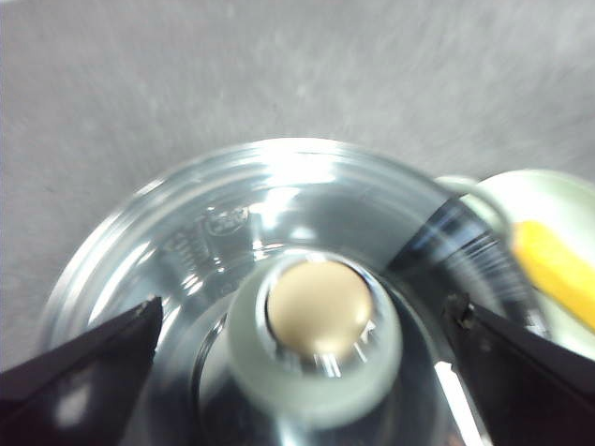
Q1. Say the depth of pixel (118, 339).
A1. about 105 mm

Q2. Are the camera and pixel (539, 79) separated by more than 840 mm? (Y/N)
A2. N

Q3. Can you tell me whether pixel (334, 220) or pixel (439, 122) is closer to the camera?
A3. pixel (334, 220)

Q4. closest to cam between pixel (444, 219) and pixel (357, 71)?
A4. pixel (444, 219)

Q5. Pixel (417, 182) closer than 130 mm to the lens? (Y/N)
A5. N

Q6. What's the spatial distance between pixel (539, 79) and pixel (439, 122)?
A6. about 155 mm

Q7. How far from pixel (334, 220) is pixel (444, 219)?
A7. about 67 mm

